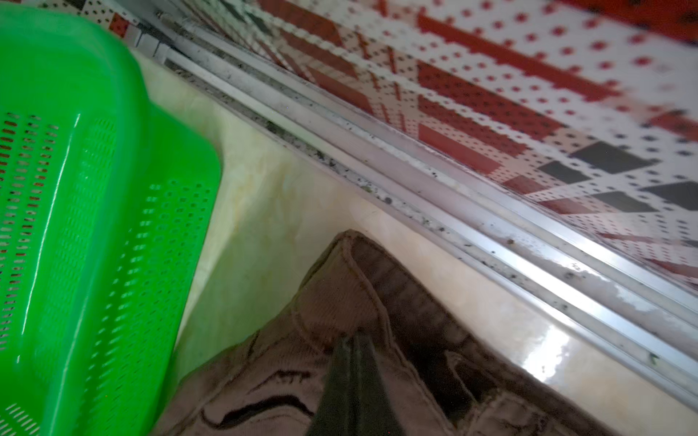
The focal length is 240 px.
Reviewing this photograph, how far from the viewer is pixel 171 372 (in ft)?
0.747

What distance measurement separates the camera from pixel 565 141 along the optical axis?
0.112 m

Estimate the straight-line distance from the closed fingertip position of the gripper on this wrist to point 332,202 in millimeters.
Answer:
116

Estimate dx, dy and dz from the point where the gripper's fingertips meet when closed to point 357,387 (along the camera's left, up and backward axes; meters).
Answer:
(-0.002, 0.003, 0.022)

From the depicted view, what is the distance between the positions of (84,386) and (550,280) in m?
0.302

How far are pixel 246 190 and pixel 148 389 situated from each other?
177 mm

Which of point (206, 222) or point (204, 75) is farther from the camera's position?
point (204, 75)

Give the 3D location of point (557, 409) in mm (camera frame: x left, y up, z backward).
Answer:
(-125, -110, -148)

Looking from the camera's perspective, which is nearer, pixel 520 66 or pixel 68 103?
pixel 520 66

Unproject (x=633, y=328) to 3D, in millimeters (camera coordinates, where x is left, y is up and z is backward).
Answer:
(-185, -69, -159)

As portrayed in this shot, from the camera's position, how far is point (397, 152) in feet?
0.750

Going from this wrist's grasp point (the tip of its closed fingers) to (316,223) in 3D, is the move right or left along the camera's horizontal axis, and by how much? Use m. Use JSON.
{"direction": "left", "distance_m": 0.028}

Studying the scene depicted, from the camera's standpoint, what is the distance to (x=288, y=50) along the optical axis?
20.5cm

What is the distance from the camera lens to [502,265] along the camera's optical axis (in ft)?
0.590

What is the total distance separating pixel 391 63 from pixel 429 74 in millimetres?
24

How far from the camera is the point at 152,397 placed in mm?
217

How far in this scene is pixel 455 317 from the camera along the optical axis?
167 mm

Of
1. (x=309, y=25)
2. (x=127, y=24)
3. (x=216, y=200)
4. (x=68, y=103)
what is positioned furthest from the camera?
(x=127, y=24)

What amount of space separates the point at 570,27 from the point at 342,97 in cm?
19.2

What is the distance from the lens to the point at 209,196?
203 mm

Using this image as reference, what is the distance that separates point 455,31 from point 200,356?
0.284m

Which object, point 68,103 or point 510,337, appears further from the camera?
point 68,103

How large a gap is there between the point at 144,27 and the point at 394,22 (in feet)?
1.104

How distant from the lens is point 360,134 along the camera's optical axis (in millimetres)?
235

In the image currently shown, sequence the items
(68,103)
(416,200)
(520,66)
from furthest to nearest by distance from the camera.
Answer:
1. (68,103)
2. (416,200)
3. (520,66)

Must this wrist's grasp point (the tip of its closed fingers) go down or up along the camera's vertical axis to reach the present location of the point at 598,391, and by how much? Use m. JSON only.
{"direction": "down", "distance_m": 0.049}

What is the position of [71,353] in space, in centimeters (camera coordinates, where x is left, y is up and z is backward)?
(14.1, -6.5, -12.4)
